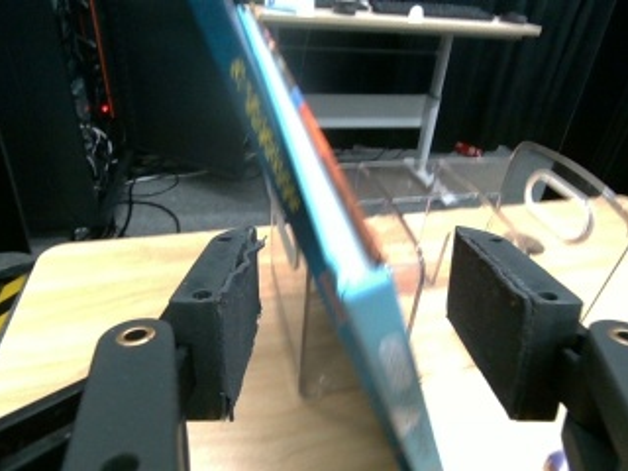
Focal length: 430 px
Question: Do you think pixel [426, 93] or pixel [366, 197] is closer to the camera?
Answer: pixel [366, 197]

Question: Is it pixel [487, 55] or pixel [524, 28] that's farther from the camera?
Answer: pixel [487, 55]

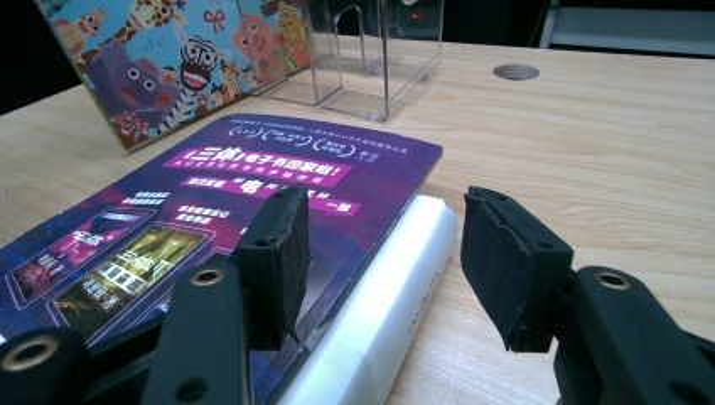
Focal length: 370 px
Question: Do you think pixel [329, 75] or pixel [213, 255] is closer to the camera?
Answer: pixel [213, 255]

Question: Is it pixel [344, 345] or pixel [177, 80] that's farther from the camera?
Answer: pixel [177, 80]

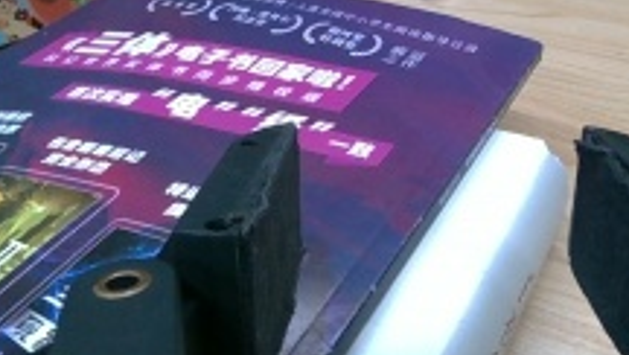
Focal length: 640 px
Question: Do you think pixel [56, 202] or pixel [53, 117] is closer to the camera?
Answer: pixel [56, 202]

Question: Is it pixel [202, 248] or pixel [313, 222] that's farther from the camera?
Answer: pixel [313, 222]

